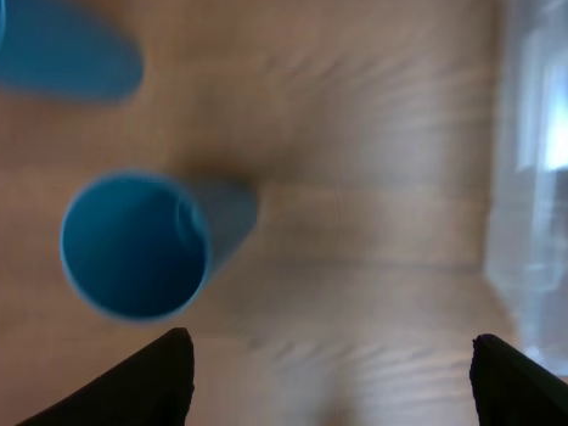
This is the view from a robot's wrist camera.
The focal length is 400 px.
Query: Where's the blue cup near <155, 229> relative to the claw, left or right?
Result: left
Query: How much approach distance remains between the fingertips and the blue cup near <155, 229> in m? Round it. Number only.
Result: 0.23
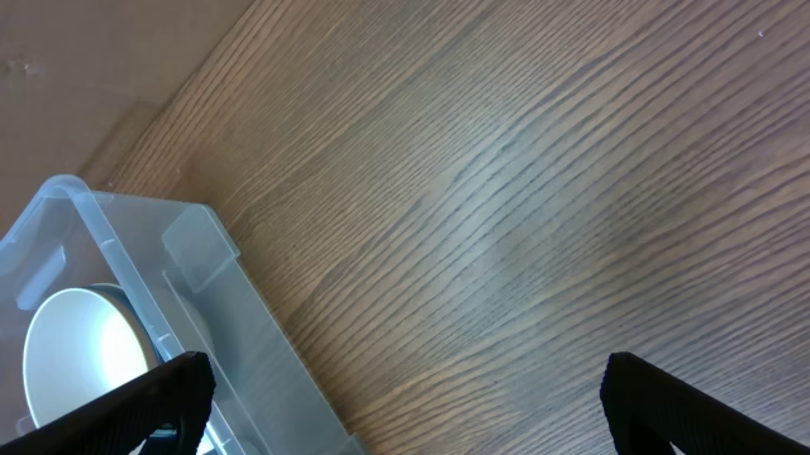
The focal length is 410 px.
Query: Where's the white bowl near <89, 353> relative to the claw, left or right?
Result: left
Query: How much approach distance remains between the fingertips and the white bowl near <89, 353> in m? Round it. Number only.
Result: 0.23
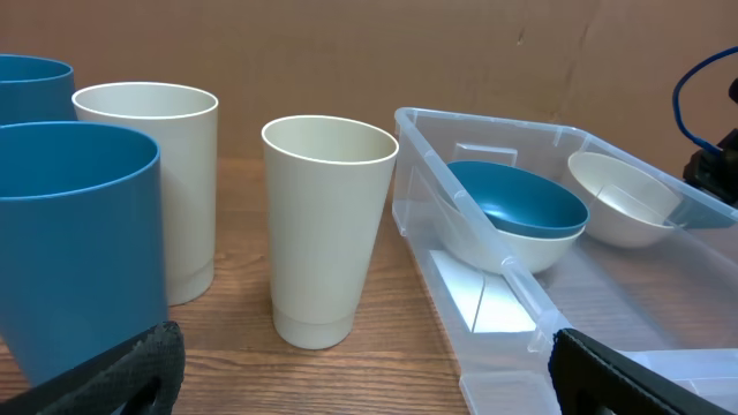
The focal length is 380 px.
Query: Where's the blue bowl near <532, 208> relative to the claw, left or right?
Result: right
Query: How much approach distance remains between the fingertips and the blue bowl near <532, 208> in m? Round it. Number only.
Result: 0.35
